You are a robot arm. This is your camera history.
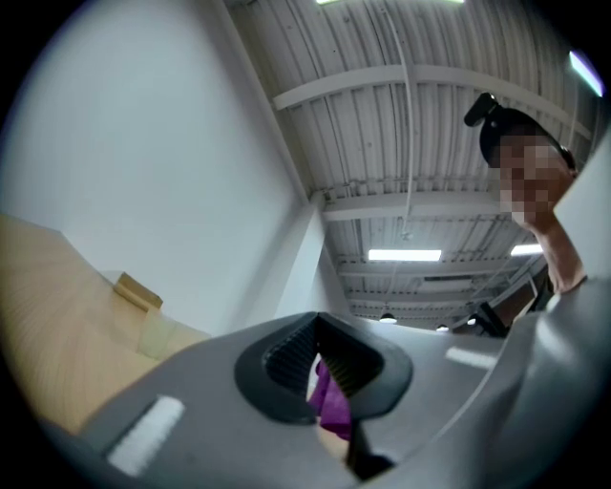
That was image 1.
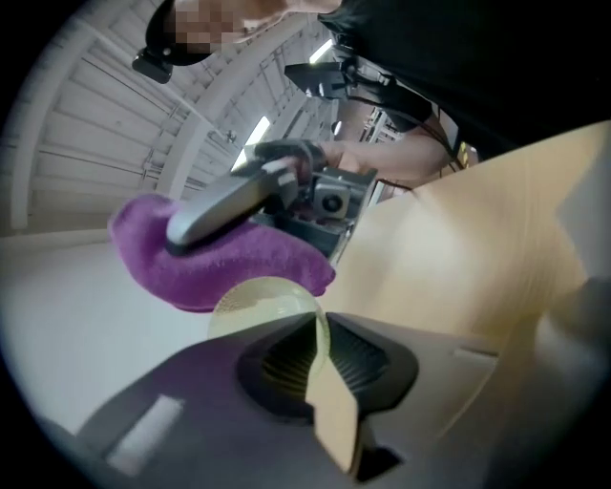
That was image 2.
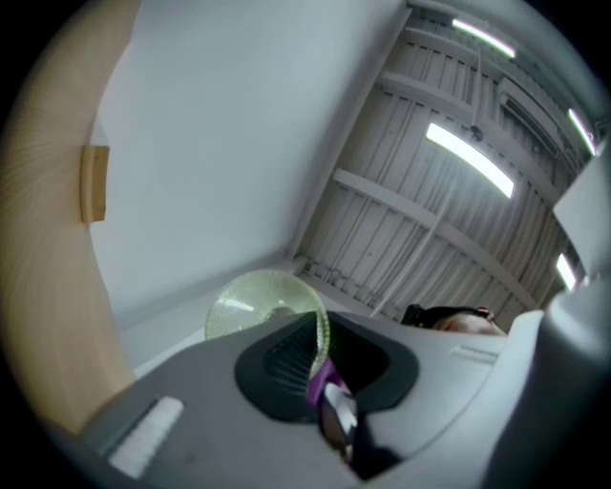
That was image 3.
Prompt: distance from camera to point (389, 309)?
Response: 1.85 metres

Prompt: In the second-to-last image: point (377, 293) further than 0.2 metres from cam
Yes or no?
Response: yes

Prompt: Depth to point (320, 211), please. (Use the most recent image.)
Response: 1.86 metres

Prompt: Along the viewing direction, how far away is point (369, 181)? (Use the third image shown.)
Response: 1.47 metres

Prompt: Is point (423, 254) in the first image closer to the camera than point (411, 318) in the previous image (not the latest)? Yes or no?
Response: no

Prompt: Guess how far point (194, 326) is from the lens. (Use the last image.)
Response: 0.66 metres

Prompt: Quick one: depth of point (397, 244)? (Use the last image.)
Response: 1.70 metres

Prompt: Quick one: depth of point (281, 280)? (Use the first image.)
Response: 1.19 metres

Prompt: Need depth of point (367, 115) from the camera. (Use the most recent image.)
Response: 1.49 metres

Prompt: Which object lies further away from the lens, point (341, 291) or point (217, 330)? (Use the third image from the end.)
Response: point (341, 291)

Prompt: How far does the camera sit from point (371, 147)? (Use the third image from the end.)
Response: 1.47 metres

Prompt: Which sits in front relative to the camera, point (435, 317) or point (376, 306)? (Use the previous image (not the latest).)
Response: point (435, 317)

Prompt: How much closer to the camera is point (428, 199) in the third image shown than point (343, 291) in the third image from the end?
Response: 2.39 metres

